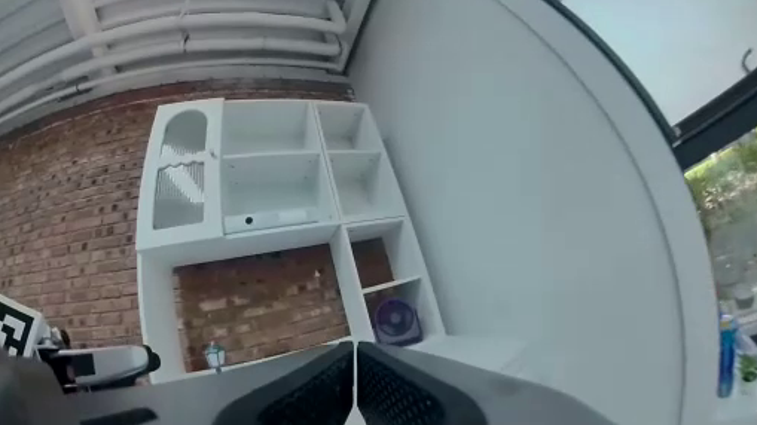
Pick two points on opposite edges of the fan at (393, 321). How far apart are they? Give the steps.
Physical span ≈ 17.3 cm
Edge pixels: (373, 326), (418, 316)
Apparent span = √((418 − 373)² + (326 − 316)²) = 46 px
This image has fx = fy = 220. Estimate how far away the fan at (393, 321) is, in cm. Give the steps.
Distance = focal length × physical span ÷ apparent span = 220 × 17.3 ÷ 46 = 82.7 cm
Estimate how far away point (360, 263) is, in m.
1.17
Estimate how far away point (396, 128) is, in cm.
116.1
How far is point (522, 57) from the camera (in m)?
0.50
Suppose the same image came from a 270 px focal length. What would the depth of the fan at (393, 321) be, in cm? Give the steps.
Distance = focal length × physical span ÷ apparent span = 270 × 17.3 ÷ 46 = 101.5 cm
